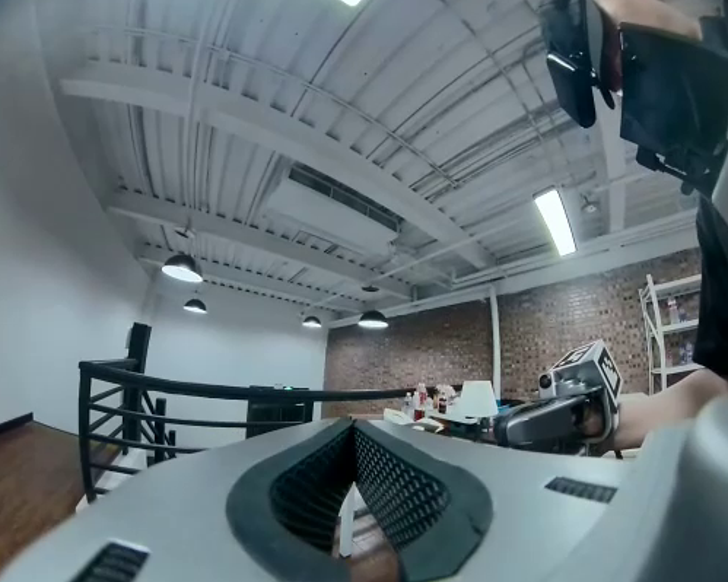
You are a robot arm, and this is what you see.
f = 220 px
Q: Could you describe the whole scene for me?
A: This is a wide, distorted view of an indoor space with a white beamed ceiling, hanging dome lamps and a brick wall at the back. A dark railing runs across the middle, with a cluttered surface holding bottles and a white lamp-like shade beyond it. Grey gripper parts fill the bottom, and a person's arm reaches in from the right beside a device with black-and-white markers.
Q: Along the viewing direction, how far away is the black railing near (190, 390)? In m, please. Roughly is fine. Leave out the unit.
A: 0.9
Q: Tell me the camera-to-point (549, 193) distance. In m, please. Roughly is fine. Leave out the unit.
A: 1.4
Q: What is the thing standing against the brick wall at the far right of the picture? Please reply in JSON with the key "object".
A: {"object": "white shelving unit"}
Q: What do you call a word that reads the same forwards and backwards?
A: It is called a palindrome.
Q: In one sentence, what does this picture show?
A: A gripper's camera looks up into a room with a white industrial ceiling, a brick wall and a dark railing, while someone at the right handles a similar-looking device.
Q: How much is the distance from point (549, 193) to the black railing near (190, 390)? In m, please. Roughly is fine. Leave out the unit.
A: 2.8
